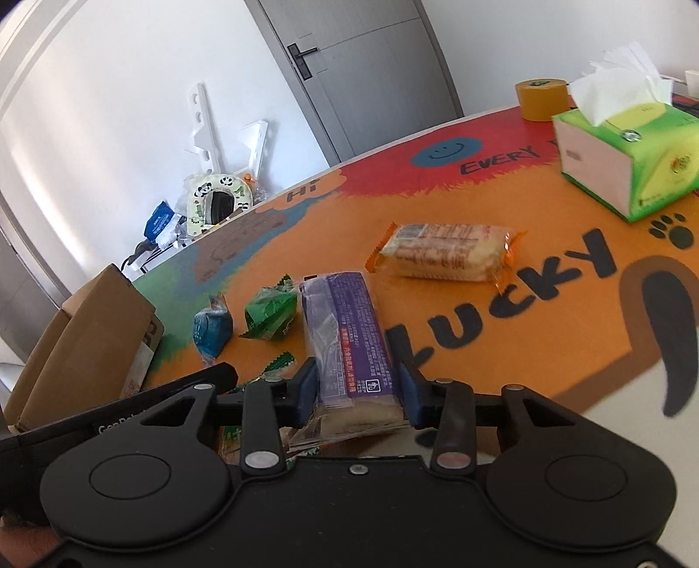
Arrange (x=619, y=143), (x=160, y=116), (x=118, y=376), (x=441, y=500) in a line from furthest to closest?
(x=160, y=116), (x=118, y=376), (x=619, y=143), (x=441, y=500)

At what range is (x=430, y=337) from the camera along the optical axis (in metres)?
0.18

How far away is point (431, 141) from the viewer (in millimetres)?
417

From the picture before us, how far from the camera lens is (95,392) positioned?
0.19 m

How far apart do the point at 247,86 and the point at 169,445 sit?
190.1cm

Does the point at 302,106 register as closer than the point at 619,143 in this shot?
No

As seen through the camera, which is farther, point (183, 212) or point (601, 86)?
point (183, 212)

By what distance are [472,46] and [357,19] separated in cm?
66.8

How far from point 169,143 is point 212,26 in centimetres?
74.4

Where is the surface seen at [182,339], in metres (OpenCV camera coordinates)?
(-0.179, 0.051, 0.296)

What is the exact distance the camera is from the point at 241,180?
150.3 cm

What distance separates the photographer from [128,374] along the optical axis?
23.9 cm

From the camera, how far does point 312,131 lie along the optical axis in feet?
5.50

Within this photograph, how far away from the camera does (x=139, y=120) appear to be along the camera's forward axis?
1449 millimetres

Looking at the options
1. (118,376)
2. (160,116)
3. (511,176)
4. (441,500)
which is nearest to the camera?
(441,500)

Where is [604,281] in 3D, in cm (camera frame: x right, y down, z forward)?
(14.4, -0.4, 15.1)

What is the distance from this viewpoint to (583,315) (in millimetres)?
145

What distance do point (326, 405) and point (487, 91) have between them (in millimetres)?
1565

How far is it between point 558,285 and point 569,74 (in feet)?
2.98

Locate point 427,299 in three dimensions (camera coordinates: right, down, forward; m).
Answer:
(0.044, 0.007, 0.204)

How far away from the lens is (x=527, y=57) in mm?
774

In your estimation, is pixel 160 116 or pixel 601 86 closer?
pixel 601 86

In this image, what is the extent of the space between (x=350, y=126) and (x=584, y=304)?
179.9 cm
